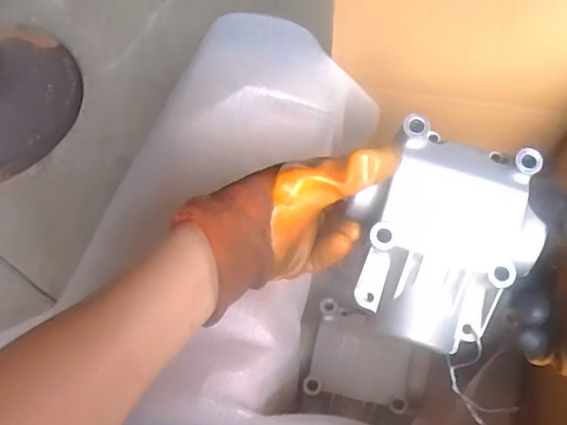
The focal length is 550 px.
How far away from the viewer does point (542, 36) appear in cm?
48.7

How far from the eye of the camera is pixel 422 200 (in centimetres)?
36.6

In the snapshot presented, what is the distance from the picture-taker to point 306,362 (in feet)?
1.739

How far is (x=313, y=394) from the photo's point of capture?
1.680 ft

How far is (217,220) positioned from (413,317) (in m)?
0.148

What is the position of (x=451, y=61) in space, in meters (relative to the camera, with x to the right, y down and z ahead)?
(0.164, -0.148, 0.534)

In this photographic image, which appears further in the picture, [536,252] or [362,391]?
[362,391]

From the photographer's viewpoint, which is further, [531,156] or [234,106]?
[234,106]

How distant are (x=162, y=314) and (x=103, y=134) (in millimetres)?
925

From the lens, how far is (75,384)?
10.73 inches

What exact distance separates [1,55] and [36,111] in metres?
0.202

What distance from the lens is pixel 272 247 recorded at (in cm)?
34.1

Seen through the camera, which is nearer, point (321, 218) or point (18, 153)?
point (321, 218)

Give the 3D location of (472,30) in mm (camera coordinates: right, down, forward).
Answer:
(175, -168, 504)

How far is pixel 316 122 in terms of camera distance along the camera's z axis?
1.773 feet

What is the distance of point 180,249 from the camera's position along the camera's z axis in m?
0.322

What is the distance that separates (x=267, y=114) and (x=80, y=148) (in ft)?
2.336

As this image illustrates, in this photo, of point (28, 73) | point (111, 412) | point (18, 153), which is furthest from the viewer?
point (28, 73)

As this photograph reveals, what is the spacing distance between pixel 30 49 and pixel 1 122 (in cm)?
24.5

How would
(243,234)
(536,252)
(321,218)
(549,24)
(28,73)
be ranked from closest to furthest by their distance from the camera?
1. (243,234)
2. (536,252)
3. (321,218)
4. (549,24)
5. (28,73)

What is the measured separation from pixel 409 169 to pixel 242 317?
168 millimetres

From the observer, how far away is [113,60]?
4.241 feet

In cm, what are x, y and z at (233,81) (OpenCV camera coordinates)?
(-4.6, -12.4, 52.5)
